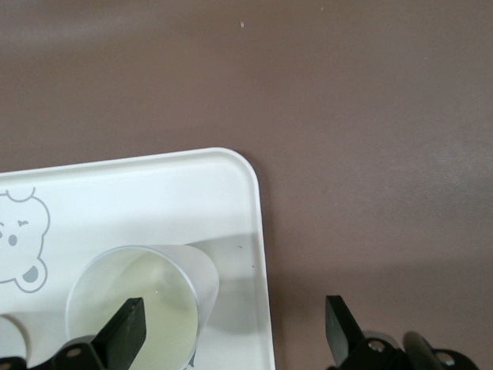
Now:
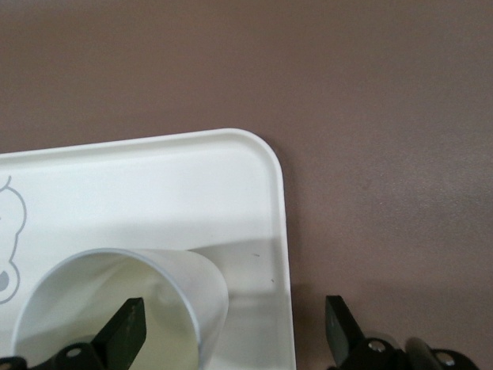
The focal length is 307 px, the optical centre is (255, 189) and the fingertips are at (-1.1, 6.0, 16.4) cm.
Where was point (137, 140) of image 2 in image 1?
[139, 158]
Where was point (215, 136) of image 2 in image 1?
[204, 154]
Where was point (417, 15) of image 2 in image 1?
[362, 54]
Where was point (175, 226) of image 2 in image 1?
[174, 225]
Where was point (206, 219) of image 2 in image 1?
[200, 220]
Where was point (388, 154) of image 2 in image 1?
[341, 165]
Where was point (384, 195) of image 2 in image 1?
[338, 197]
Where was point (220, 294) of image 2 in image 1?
[212, 277]
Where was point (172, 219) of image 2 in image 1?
[171, 219]
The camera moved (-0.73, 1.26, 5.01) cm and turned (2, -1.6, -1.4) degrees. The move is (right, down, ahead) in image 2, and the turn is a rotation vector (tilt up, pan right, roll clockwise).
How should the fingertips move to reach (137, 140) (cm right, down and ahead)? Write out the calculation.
Same point in image 1: (139, 158)
Lens distortion: small
Corrected for the turn = (139, 158) rotated by (-2, 1.6, 1.4) degrees = (150, 166)
Disparity in y = 166 − 140 = 26 px
Pixels from centre = 166 − 189 = -23 px
Depth = (focal length × move down − pixels from centre × move ahead) ÷ disparity = (307 × 1.26 − (-23) × 5.01) ÷ 26 = (386.82 − (-115.23)) ÷ 26 = 502.05 ÷ 26 = 19.3 cm
Right of the camera = (x − centre x) × depth ÷ focal length = (137 − 255) × 19.3 ÷ 307 = -7.4 cm
Down from the camera = (y − centre y) × depth ÷ focal length = (140 − 189) × 19.3 ÷ 307 = -3.1 cm
Offset = (right, down, depth) − fingertips = (-7.4, -3.1, 19.3) − (-1.1, 6.0, 16.4) = (-6.3, -9.1, 2.9) cm
Between the fingers? no
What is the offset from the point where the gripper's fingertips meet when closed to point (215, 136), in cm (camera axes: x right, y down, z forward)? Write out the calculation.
Same point in image 1: (204, 154)
Lens distortion: small
Corrected for the turn = (204, 154) rotated by (-2, 1.6, 1.4) degrees = (214, 164)
Disparity in y = 164 − 136 = 28 px
Pixels from centre = 164 − 189 = -25 px
Depth = (focal length × move down − pixels from centre × move ahead) ÷ disparity = (307 × 1.26 − (-25) × 5.01) ÷ 28 = (386.82 − (-125.25)) ÷ 28 = 512.07 ÷ 28 = 18.3 cm
Right of the camera = (x − centre x) × depth ÷ focal length = (215 − 255) × 18.3 ÷ 307 = -2.4 cm
Down from the camera = (y − centre y) × depth ÷ focal length = (136 − 189) × 18.3 ÷ 307 = -3.2 cm
Offset = (right, down, depth) − fingertips = (-2.4, -3.2, 18.3) − (-1.1, 6.0, 16.4) = (-1.3, -9.2, 1.9) cm
Between the fingers? no
